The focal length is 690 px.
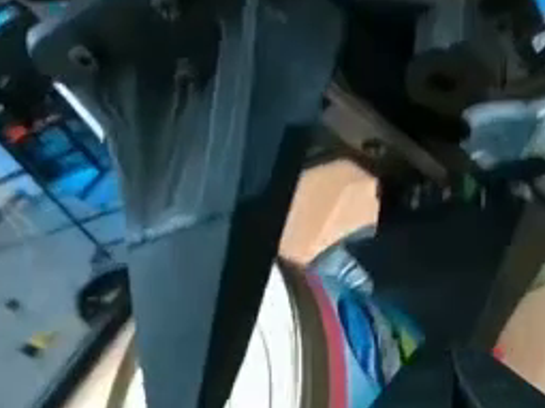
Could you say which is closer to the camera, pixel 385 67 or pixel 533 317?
pixel 385 67

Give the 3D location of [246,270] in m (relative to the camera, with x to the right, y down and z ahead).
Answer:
(-0.004, 0.011, 0.113)

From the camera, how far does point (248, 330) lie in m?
0.114

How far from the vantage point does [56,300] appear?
3.489 meters

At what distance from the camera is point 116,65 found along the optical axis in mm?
139

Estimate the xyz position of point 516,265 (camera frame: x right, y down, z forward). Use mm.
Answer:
(62, 16, 168)

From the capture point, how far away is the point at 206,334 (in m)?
0.111

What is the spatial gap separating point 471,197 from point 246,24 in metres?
0.094

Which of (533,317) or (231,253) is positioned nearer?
(231,253)

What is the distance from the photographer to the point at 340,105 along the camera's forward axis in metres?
0.167

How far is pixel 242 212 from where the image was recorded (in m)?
0.112

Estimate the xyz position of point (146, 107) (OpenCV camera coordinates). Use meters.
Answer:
(-0.022, -0.017, 0.134)

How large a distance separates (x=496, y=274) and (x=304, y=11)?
81 millimetres

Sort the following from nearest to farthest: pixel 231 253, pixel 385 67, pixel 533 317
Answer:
pixel 231 253 < pixel 385 67 < pixel 533 317

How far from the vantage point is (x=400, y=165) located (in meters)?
0.190

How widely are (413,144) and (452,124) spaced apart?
12 millimetres

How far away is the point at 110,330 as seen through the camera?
662mm

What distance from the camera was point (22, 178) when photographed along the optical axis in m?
4.344

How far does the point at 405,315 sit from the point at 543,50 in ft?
1.488

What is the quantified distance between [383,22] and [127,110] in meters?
0.061

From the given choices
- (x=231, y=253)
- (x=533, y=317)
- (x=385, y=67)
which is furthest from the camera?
(x=533, y=317)

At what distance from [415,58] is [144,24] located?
61mm
